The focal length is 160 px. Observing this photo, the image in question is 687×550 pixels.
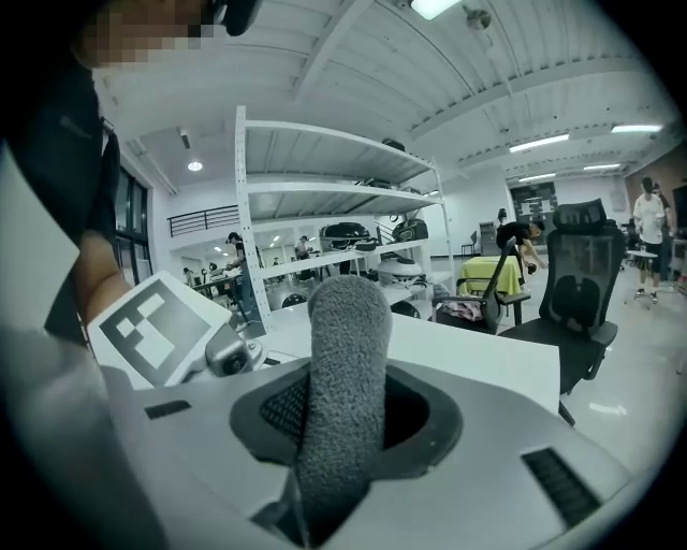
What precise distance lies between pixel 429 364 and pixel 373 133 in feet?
9.941

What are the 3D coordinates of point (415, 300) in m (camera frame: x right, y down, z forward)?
(1.001, 0.339, 2.226)

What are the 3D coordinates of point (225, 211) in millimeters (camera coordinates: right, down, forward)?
(-4644, -2533, 5164)

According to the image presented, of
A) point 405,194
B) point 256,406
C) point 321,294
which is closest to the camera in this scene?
point 256,406

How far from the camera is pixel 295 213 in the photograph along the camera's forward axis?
51.50 inches

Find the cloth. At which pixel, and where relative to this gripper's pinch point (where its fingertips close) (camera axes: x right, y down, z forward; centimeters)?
(345, 376), offset (0.6, -1.1, -4.4)

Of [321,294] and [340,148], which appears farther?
[340,148]

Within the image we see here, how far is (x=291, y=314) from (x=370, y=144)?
147.1cm

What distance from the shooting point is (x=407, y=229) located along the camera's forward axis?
1.696m

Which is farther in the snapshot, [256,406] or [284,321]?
[284,321]

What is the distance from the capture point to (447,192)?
455.7 cm

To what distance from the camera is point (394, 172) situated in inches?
65.26

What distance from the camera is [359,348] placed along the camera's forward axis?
68 mm

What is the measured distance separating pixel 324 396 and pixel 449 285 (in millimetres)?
2143

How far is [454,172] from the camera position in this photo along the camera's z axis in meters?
3.467

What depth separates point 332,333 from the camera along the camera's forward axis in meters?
0.071

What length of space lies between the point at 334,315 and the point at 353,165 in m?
1.726

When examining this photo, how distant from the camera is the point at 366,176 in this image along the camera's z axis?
1.695 m
